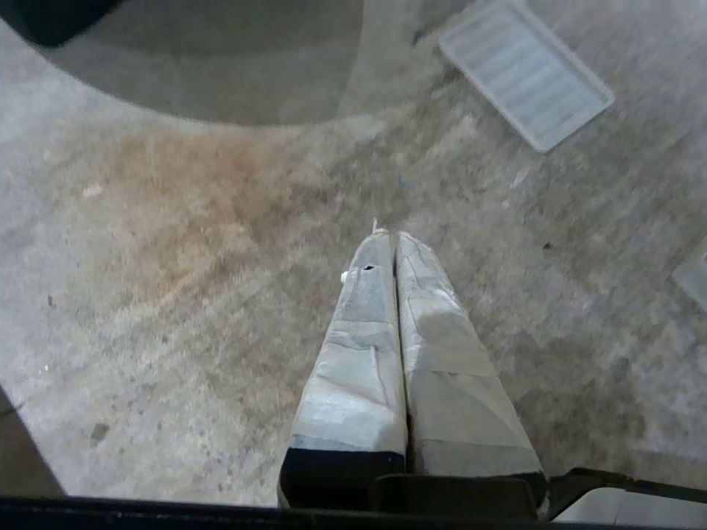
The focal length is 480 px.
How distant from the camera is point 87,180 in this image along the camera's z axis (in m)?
0.697

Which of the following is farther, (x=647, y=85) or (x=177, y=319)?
(x=647, y=85)

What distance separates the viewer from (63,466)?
1.907ft

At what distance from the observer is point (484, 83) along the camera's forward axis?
803 millimetres

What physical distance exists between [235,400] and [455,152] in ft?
1.635

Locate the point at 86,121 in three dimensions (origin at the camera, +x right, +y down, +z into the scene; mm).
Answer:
(-412, -220, 726)

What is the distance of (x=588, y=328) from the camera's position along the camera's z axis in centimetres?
69.1

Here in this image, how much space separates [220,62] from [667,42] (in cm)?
79.6

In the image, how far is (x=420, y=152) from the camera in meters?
0.756

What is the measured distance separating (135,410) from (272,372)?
0.183 meters

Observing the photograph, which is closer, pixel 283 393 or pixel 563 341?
pixel 283 393

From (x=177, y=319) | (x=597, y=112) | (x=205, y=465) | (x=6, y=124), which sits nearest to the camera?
(x=205, y=465)

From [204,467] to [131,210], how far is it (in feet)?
1.227

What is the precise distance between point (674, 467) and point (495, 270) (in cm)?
35.6

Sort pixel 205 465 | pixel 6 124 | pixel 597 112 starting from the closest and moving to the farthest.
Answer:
pixel 205 465 < pixel 6 124 < pixel 597 112

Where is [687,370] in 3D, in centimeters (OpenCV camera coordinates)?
(48.1, 15.3, 68.5)

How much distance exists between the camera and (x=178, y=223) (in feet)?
2.257

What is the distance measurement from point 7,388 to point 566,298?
30.56 inches

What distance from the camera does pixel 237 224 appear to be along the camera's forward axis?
695 mm

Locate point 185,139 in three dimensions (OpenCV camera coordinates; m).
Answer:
(-0.259, -0.192, 0.730)

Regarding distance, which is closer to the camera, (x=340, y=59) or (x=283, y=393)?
(x=283, y=393)

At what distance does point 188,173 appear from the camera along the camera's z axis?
0.713 m

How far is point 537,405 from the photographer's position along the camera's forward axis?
652 millimetres
